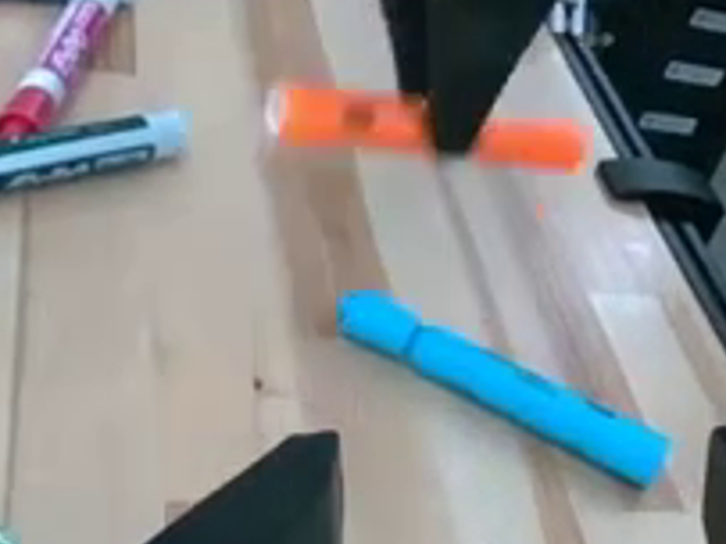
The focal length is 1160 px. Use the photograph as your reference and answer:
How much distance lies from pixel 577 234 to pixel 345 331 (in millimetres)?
141

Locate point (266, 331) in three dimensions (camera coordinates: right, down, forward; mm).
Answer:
(-33, 21, 406)

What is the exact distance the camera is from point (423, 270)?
1.496 feet

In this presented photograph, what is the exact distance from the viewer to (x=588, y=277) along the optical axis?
1.580 feet

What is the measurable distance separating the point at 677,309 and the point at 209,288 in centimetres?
19.8

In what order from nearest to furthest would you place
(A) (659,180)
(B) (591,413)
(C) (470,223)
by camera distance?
(B) (591,413) → (C) (470,223) → (A) (659,180)

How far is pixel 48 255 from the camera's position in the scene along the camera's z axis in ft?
1.331

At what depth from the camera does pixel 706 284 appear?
1.635 feet

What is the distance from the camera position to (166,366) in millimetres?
380

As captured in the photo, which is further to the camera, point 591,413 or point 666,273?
point 666,273

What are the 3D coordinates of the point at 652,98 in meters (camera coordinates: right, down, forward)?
(0.205, -0.122, 0.809)

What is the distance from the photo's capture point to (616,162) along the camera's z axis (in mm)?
544

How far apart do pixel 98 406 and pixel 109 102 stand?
6.58 inches

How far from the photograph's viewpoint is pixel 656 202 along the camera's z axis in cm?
53.5

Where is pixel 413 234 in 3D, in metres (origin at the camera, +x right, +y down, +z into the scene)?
(0.021, -0.015, 0.471)

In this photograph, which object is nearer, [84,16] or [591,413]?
[591,413]

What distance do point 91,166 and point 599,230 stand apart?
21.9 cm

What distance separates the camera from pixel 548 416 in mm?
389

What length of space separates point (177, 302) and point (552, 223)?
0.180m

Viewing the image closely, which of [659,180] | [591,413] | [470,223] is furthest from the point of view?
[659,180]

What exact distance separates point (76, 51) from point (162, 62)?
0.046 m

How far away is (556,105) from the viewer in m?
0.586
